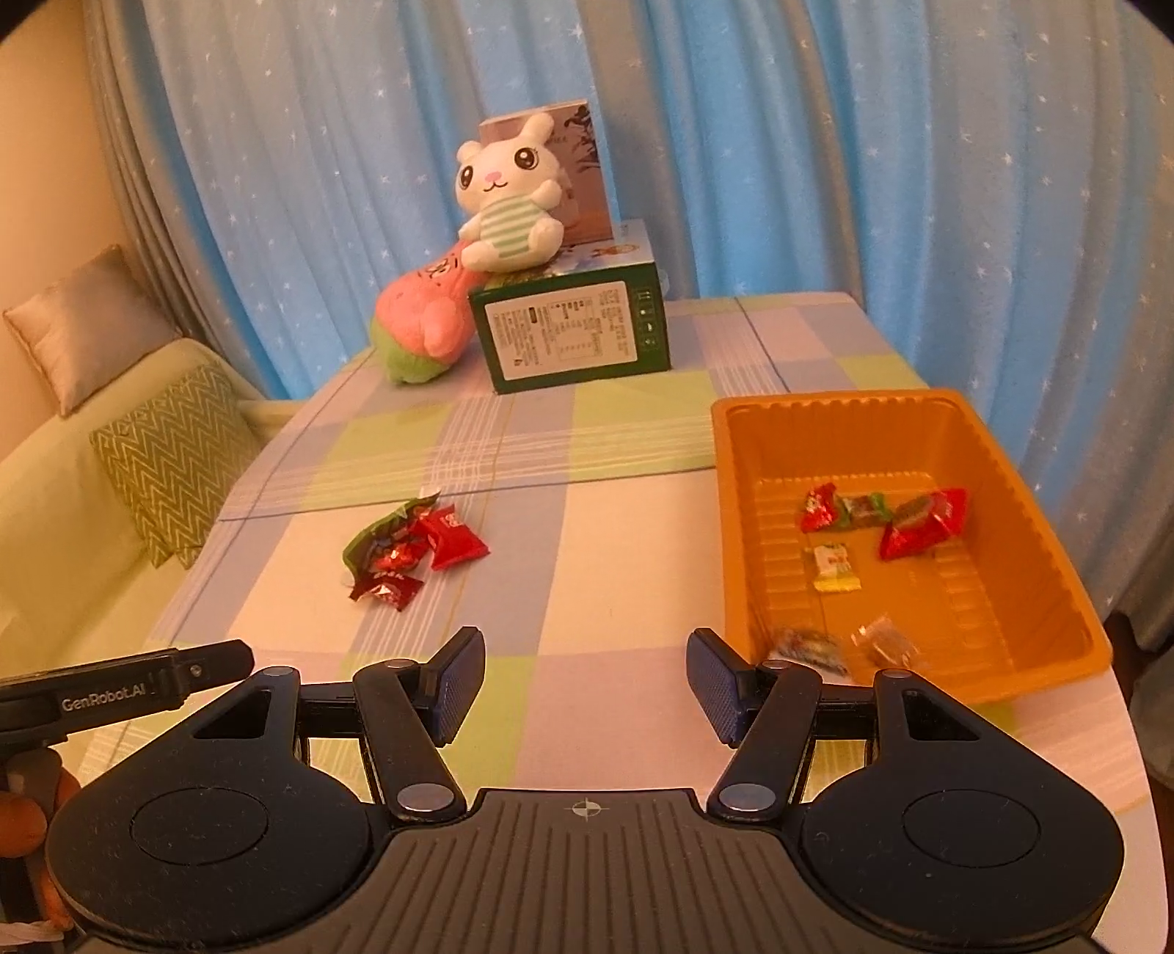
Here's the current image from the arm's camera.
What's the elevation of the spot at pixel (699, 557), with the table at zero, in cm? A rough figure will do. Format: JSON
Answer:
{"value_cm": 0}
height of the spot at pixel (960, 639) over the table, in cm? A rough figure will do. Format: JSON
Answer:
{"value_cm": 0}
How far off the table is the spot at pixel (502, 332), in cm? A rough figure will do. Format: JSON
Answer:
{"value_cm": 8}
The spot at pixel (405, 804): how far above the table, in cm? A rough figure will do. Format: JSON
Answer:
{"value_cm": 24}
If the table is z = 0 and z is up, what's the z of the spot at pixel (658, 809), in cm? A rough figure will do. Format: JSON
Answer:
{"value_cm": 23}
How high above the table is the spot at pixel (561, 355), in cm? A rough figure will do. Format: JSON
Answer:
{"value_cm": 4}
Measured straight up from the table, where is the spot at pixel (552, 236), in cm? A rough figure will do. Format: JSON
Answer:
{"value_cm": 17}
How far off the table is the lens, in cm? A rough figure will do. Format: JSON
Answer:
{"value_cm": 29}
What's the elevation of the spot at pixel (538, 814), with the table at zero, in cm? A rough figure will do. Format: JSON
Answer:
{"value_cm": 23}
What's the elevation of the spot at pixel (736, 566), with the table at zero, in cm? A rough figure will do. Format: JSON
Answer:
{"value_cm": 7}
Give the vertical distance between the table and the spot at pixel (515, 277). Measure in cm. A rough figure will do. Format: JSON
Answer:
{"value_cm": 13}
